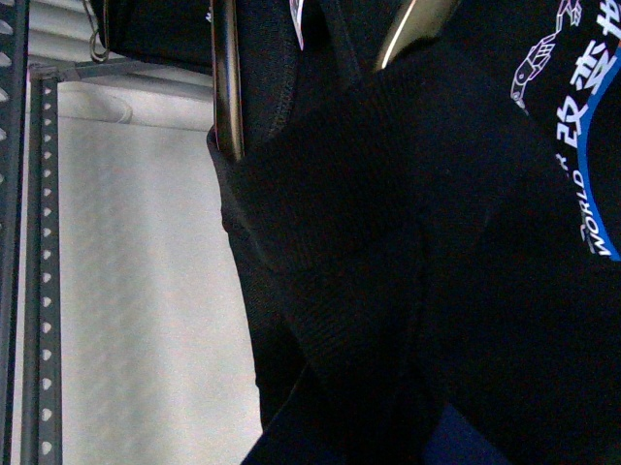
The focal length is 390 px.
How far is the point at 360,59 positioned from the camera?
0.077 meters

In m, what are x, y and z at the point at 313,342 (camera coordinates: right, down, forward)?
(0.001, 0.018, 0.066)

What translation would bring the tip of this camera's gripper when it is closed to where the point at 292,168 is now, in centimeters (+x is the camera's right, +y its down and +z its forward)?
(-1.2, -3.3, -3.9)

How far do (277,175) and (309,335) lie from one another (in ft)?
0.089

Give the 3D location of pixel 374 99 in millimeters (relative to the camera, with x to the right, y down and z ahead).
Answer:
(10, -22, 62)

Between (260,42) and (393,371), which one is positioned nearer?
(393,371)

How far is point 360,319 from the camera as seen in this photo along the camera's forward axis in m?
0.064

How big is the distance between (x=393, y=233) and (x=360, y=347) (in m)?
0.020

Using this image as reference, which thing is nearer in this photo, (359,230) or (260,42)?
(359,230)

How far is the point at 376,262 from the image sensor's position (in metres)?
0.064

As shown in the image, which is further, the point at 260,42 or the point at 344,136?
the point at 260,42

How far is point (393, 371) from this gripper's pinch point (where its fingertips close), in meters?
0.034

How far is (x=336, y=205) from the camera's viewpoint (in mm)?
62

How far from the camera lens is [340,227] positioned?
0.204 ft

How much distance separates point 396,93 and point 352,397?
5.1cm

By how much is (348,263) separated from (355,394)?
0.023 meters

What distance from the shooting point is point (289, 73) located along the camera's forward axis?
0.118 metres

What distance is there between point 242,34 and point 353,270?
0.112 meters

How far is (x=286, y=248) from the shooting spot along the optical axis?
2.52 inches

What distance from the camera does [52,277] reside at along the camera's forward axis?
856 mm

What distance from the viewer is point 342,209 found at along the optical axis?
6.2 centimetres

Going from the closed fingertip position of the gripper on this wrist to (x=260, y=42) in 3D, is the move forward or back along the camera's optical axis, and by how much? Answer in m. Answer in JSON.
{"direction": "forward", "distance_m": 0.028}

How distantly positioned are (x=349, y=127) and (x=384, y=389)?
0.045 metres

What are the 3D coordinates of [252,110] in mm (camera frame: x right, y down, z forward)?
(-20, -44, 133)
